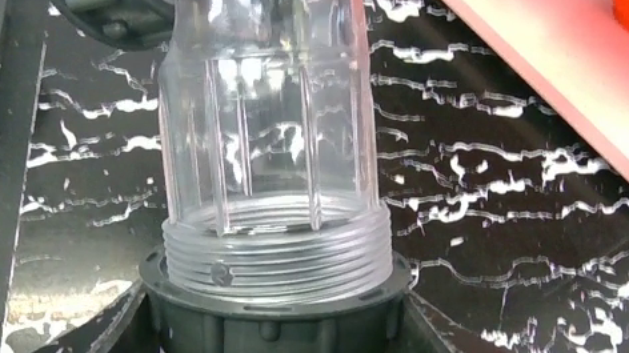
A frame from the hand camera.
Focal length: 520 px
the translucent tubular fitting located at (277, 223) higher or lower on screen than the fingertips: higher
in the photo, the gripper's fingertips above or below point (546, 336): above
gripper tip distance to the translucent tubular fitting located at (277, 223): 4.1 cm
